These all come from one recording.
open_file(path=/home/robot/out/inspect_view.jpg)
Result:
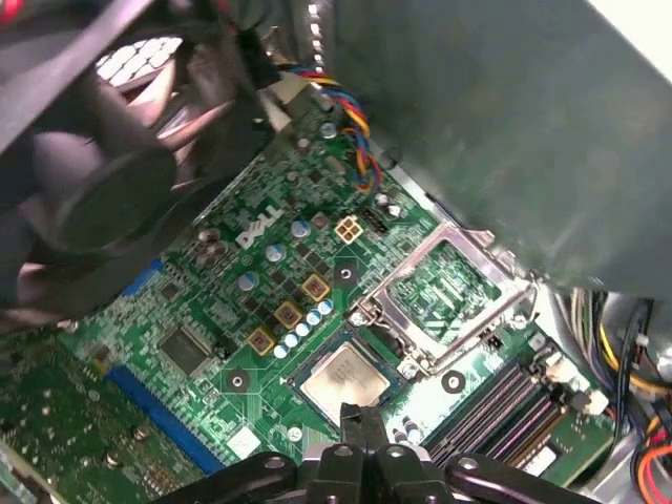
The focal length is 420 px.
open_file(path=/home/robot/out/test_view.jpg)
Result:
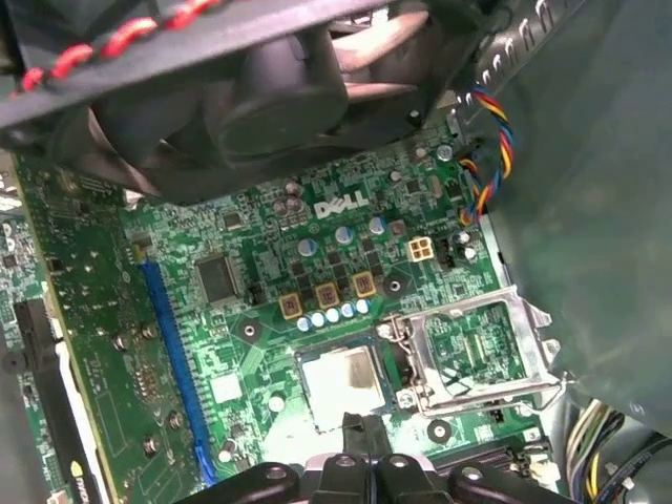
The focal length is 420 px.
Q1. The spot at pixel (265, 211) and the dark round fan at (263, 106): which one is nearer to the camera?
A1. dark round fan at (263, 106)

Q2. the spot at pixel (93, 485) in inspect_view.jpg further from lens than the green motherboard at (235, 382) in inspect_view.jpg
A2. No

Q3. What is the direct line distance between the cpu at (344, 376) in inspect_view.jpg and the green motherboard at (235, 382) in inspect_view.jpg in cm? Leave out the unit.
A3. 5.4

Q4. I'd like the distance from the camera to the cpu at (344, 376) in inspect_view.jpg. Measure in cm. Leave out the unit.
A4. 19.8

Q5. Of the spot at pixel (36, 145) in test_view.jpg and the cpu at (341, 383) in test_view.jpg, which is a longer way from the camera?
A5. cpu at (341, 383) in test_view.jpg

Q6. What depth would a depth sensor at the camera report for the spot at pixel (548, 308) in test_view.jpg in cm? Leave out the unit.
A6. 18.1

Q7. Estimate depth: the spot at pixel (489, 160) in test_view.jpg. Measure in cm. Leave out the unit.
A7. 19.4

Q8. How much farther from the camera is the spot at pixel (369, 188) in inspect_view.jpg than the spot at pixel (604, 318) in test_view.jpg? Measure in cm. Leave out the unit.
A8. 6.3

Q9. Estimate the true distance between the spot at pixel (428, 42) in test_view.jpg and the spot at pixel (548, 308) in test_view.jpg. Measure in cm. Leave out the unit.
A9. 12.7

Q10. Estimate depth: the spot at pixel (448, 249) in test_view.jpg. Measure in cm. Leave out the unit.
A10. 19.9

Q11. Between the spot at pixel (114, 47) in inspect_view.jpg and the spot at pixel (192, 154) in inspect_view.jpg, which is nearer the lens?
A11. spot at pixel (114, 47) in inspect_view.jpg

